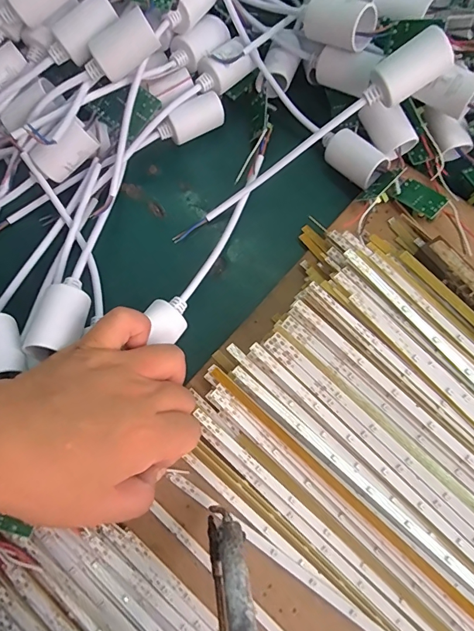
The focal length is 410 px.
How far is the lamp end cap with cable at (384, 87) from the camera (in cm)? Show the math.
Endpoints: (171, 241), (450, 42)
Real size ≈ 23.8 cm
Size in the image = √((450 - 171)² + (241 - 42)²) = 343 px
Depth = focal length · real size / size in the image = 410 · 23.8 / 343 = 28.4 cm
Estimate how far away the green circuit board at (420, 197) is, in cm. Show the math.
Endpoints: (400, 184), (443, 208)
Real size ≈ 3.6 cm
Size in the image = √((443 - 400)² + (208 - 184)²) = 49 px
Depth = focal length · real size / size in the image = 410 · 3.6 / 49 = 30.1 cm
